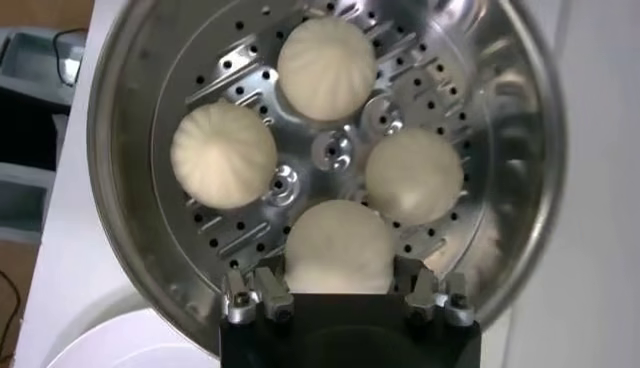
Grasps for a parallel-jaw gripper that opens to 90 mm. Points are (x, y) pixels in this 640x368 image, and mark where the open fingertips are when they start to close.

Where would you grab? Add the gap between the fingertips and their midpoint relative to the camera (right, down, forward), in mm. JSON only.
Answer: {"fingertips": [[200, 212], [253, 101]], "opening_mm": 90, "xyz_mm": [-71, -21, 241]}

